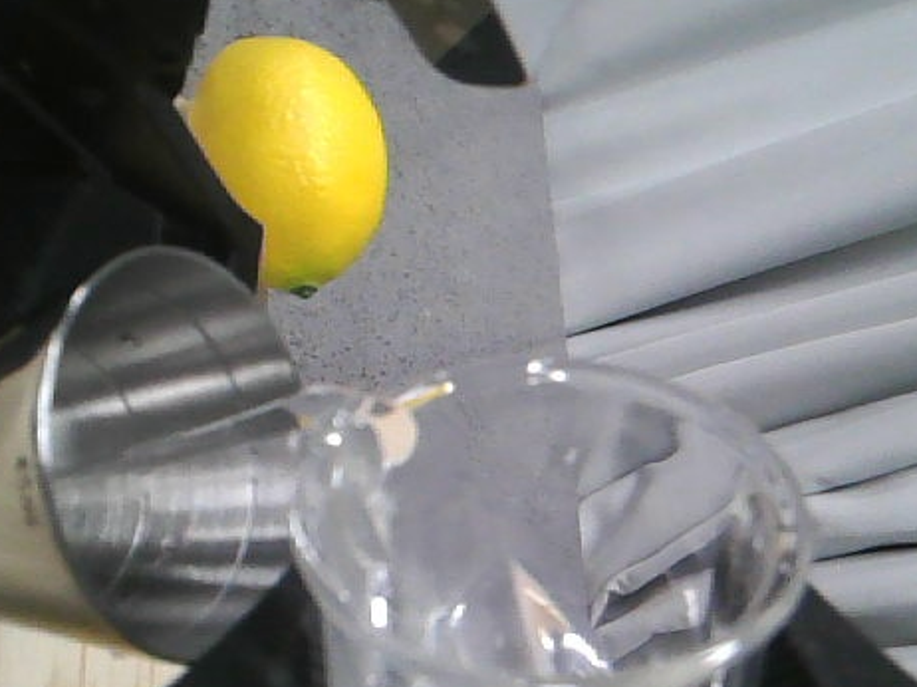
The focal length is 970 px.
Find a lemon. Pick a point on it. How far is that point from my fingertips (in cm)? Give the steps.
Where the fingertips would meet: at (556, 610), depth ≈ 11.7 cm
Lemon: at (280, 118), depth ≈ 30.1 cm
Forward = object depth - fingertip depth = 30.1 - 11.7 = 18.4 cm
Right of the fingertips ≈ -8.4 cm
Down from the fingertips ≈ -10.2 cm
Straight-line distance = √(forward² + right² + down²) = √(18.4² + (-8.4)² + (-10.2)²) = 22.7 cm
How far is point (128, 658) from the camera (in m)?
0.27
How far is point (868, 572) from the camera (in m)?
0.55
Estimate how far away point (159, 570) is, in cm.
13.7
